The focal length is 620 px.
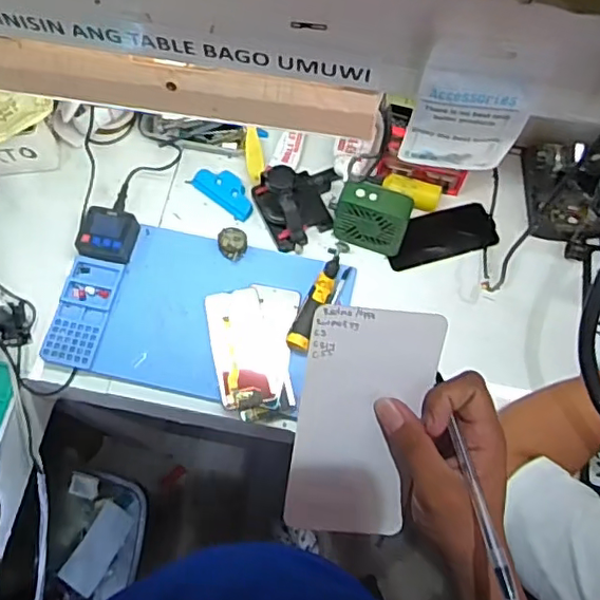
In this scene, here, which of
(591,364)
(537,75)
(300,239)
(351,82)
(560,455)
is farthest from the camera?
(300,239)

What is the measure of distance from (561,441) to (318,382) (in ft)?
1.466

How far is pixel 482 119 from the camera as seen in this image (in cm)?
42.7

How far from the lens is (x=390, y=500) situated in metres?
0.441

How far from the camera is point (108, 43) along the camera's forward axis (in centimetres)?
44.0

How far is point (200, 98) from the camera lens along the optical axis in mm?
460

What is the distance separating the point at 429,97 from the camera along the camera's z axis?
0.414 meters

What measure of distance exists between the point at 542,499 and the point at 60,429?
3.482 ft

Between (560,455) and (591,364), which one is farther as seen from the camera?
(560,455)

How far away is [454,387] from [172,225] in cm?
58.6

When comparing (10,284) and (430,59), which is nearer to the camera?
(430,59)

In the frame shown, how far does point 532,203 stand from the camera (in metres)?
0.882

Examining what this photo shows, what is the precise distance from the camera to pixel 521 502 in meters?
0.638

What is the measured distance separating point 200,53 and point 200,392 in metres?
0.476

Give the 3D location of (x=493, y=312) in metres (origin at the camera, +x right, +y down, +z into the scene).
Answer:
(0.266, 0.017, 0.847)

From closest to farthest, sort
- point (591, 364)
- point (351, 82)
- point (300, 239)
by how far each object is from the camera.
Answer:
1. point (351, 82)
2. point (591, 364)
3. point (300, 239)

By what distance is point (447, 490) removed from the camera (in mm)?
394

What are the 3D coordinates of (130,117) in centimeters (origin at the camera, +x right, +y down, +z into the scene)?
(-25.5, -27.4, 92.1)

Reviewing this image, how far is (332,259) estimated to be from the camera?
0.852 meters

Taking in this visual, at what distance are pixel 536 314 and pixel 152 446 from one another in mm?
1042

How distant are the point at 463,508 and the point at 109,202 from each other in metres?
0.658

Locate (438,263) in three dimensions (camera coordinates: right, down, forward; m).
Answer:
(0.194, -0.051, 0.862)

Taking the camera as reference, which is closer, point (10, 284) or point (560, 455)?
point (560, 455)
